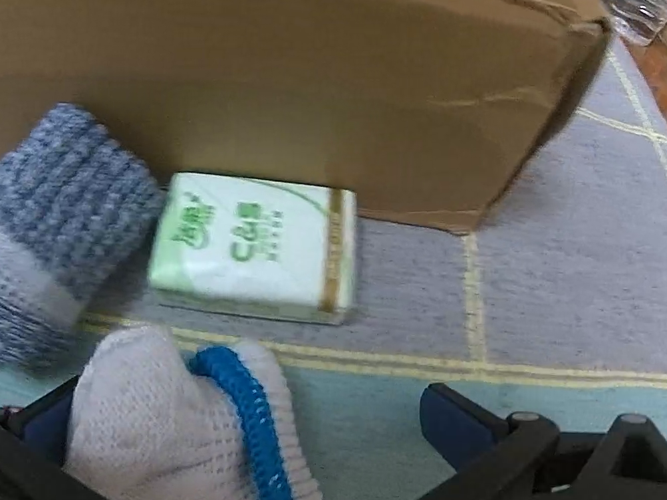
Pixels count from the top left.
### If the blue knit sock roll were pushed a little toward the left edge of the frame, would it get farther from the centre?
yes

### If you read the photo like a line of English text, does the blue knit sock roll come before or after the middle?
before

